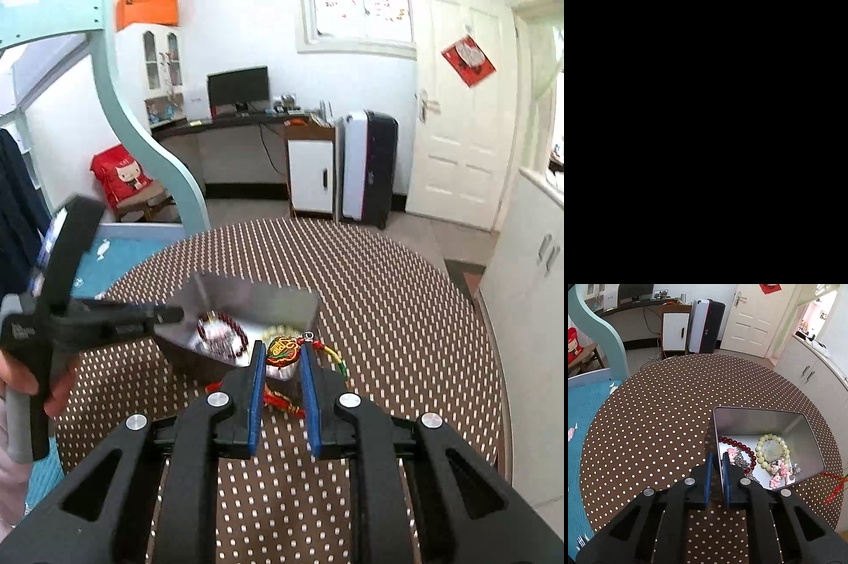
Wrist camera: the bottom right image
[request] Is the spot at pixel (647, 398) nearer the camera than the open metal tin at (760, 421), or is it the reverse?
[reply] The open metal tin at (760, 421)
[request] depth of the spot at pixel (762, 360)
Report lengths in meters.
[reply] 1.976 meters
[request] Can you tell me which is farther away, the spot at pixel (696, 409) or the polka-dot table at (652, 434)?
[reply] The spot at pixel (696, 409)
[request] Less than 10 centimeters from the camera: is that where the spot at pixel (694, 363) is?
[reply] No
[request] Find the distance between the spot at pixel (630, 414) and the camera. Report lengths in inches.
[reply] 7.7 inches
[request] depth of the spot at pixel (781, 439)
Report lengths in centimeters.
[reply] 20.8 centimeters
